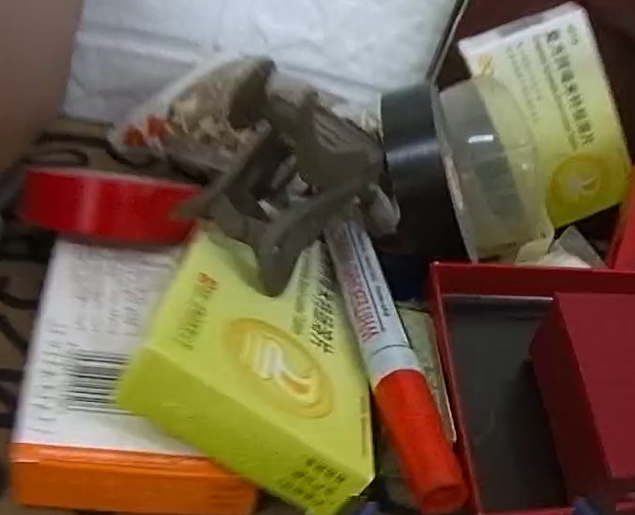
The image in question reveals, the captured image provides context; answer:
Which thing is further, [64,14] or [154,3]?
[154,3]

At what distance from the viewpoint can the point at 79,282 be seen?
223 millimetres

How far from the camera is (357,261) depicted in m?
0.240

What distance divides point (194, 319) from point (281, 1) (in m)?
0.238

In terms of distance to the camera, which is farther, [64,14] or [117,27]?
[117,27]

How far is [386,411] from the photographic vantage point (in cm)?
19.2

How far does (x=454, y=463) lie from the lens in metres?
0.175

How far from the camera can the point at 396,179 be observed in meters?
0.250

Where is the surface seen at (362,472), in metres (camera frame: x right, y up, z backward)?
(0.010, -0.054, -0.173)

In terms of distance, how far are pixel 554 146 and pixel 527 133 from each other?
0.039 meters

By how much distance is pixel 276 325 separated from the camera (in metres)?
0.202

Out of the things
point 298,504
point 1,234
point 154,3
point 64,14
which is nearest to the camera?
point 298,504

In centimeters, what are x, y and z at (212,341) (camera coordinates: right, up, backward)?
(-2.7, -2.1, -17.7)

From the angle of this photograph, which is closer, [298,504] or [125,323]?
[298,504]

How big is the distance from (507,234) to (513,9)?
133 mm

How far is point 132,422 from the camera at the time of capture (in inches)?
7.04

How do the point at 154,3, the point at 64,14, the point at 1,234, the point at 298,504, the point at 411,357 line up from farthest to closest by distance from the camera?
the point at 154,3 → the point at 64,14 → the point at 1,234 → the point at 411,357 → the point at 298,504

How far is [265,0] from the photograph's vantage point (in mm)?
363

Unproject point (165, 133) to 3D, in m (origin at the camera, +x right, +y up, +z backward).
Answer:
(-0.068, 0.055, -0.307)

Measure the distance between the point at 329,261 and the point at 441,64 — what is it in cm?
16.0

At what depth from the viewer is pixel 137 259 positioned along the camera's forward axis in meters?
0.242

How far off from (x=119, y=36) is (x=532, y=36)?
219mm

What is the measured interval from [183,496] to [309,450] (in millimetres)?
37
